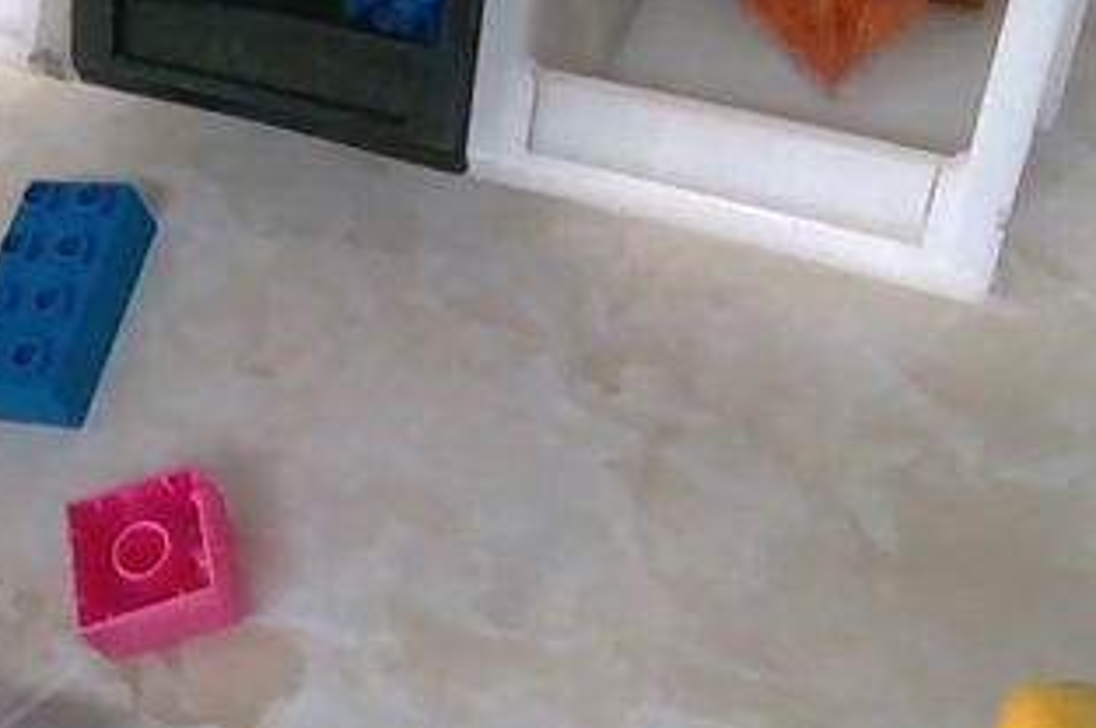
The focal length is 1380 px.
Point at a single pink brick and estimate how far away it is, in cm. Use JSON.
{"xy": [152, 561], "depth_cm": 30.4}
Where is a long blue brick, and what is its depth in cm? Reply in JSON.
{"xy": [47, 299], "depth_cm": 34.6}
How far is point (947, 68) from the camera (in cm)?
35.1
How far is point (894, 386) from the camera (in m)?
0.307
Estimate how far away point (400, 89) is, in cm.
33.7
